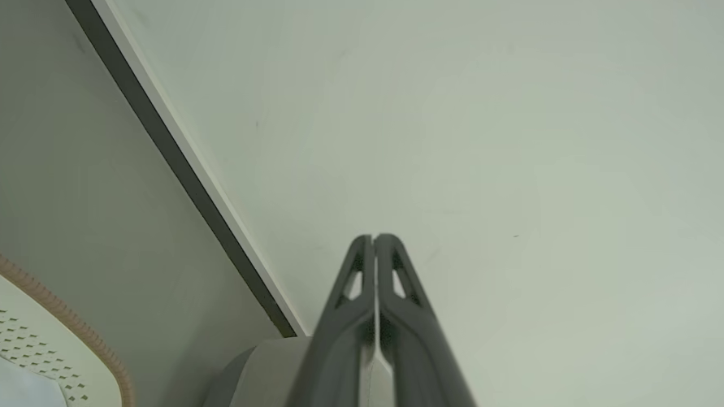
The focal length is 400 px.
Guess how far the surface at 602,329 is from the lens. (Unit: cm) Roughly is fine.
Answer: 89
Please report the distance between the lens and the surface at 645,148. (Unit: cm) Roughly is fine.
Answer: 63
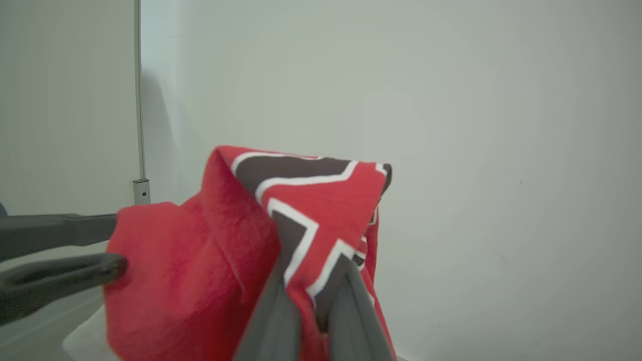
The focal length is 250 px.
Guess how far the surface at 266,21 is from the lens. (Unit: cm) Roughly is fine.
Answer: 51
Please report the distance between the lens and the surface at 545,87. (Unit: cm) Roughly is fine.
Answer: 34
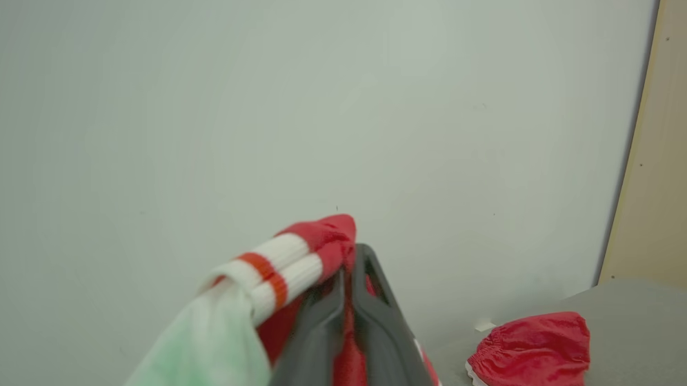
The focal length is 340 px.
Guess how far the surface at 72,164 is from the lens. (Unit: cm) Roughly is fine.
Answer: 48
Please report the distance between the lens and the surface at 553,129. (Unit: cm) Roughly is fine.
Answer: 107
